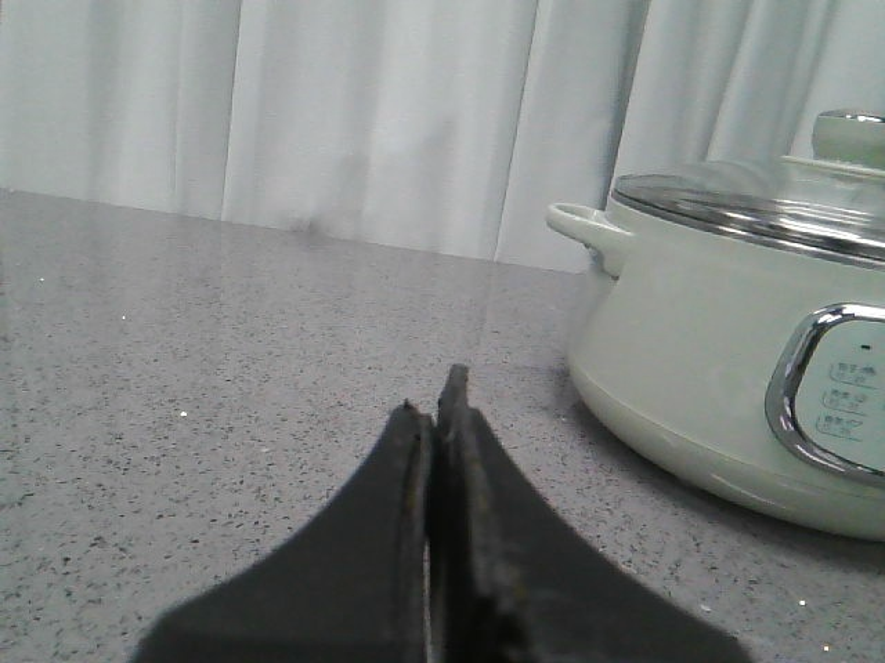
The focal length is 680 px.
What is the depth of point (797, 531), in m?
0.32
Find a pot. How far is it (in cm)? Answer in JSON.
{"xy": [718, 373], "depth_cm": 30.7}
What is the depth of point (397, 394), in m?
0.40
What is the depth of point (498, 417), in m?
0.39
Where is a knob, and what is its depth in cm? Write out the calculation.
Location: (852, 134)
Opposite edges: (846, 161), (855, 111)
Span in pixels = sqrt((855 - 846)**2 + (161 - 111)**2) = 51 px
Real span ~ 2.6 cm
Distance = focal length * real span / span in pixels = 680 * 2.6 / 51 = 34.7 cm
